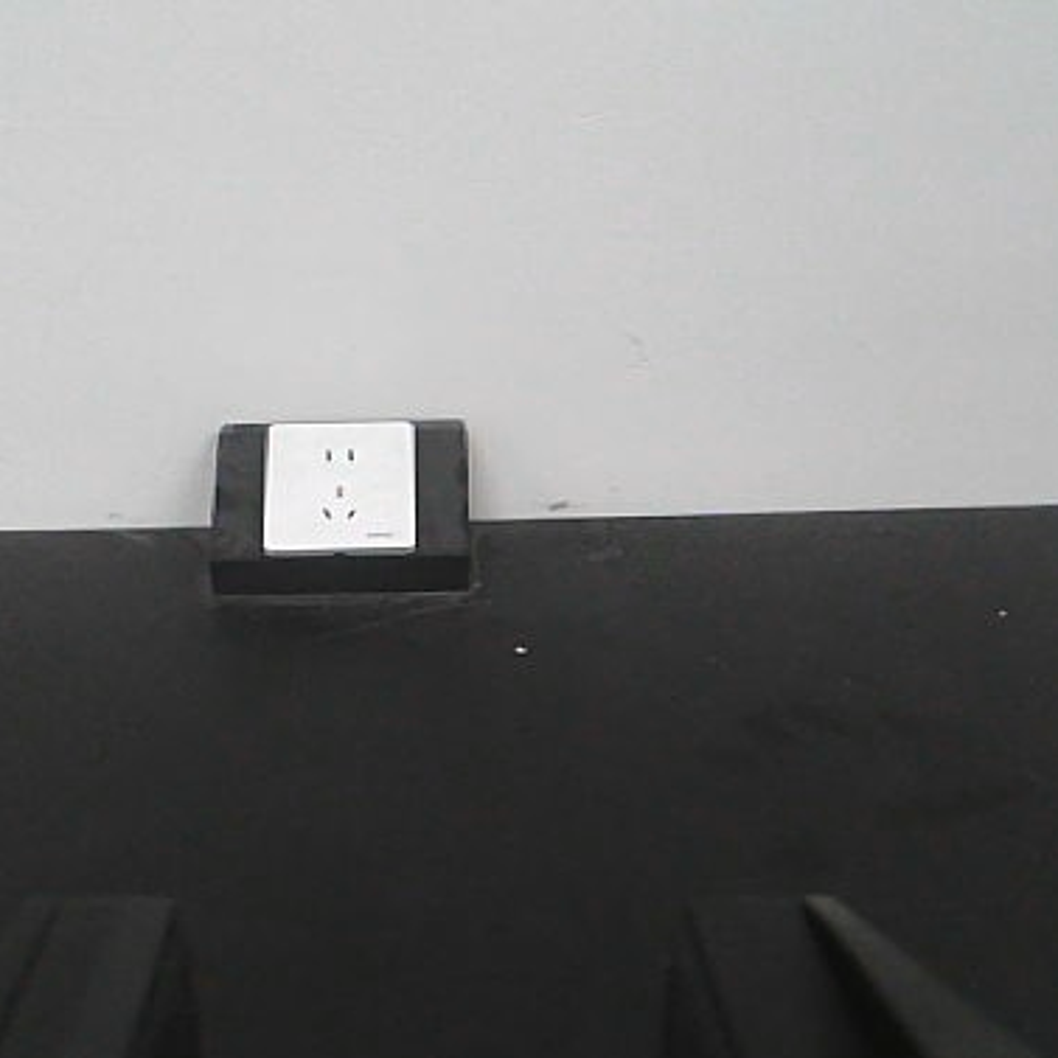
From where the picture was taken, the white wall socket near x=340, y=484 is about 30.8in away.
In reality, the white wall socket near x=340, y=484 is 3.3in wide.
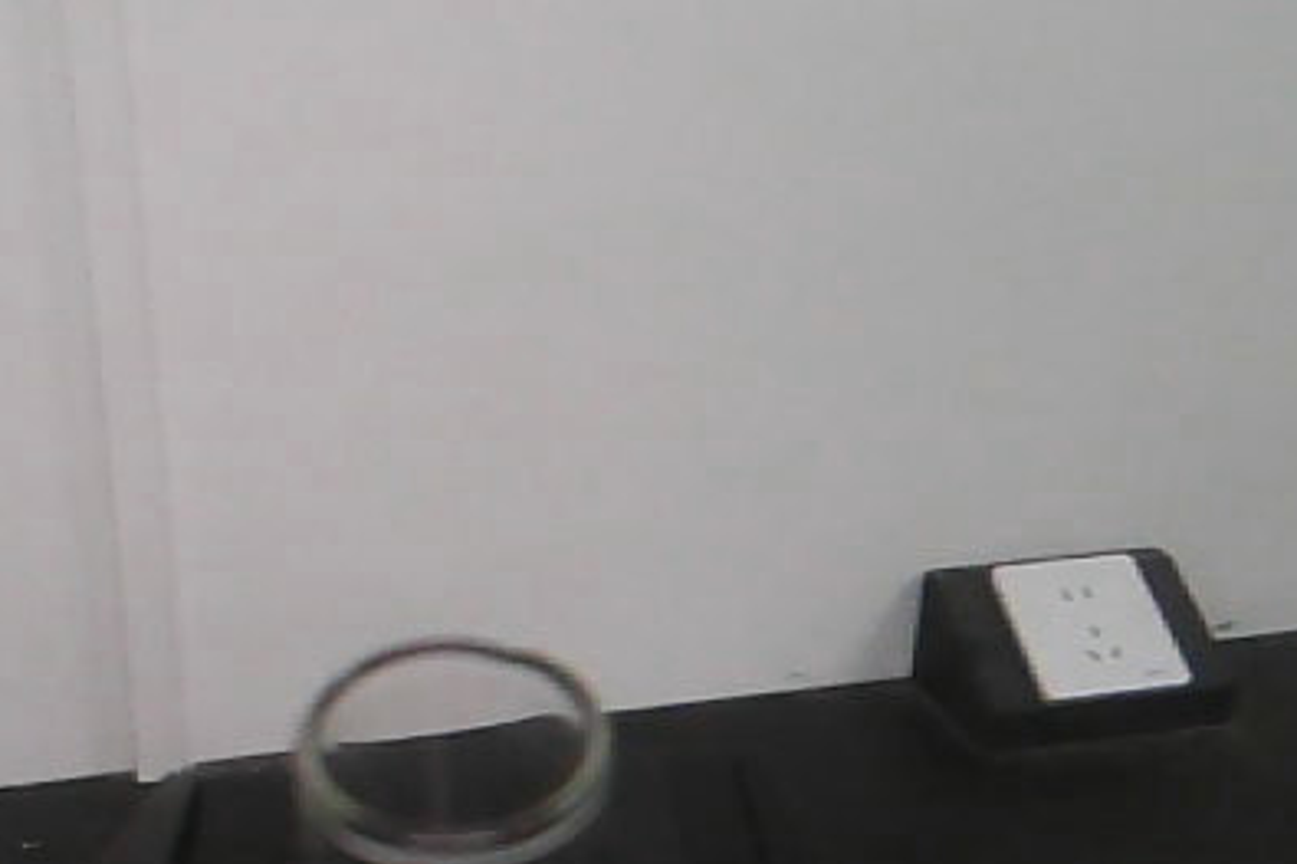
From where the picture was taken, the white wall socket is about 35.2in away.
